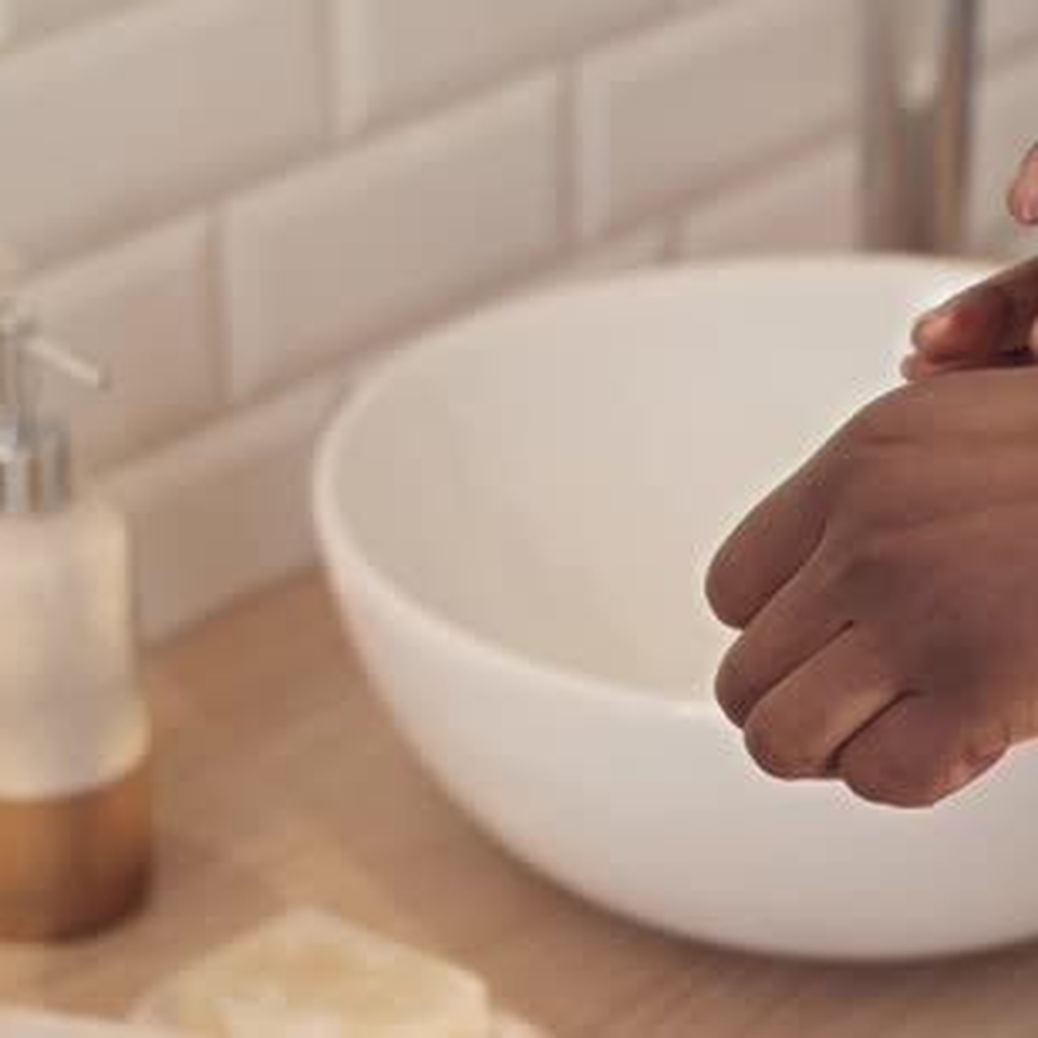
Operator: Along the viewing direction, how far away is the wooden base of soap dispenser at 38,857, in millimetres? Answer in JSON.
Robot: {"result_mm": 1510}
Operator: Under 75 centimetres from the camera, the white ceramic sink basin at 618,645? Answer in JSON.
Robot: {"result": false}
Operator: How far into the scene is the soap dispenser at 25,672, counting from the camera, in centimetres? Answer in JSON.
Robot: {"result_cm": 148.5}
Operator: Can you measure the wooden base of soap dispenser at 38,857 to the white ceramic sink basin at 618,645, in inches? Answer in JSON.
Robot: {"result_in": 9.5}
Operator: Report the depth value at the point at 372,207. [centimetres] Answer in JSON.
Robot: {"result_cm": 172.0}
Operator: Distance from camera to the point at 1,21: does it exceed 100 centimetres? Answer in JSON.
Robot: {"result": true}
